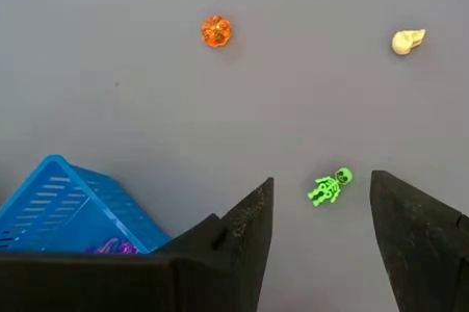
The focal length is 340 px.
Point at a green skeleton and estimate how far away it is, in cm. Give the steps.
Location: (327, 191)
Endpoints: (308, 198), (351, 179)
Size in pixels = sqrt((351 - 308)**2 + (198 - 179)**2) = 47 px
Physical size ~ 3.3 cm
Depth = focal length * physical size / size in pixels = 340 * 3.3 / 47 = 23.9 cm
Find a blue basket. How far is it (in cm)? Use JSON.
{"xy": [70, 209], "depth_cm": 26.0}
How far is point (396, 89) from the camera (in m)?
0.248
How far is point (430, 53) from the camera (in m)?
0.247
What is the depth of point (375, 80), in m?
0.250
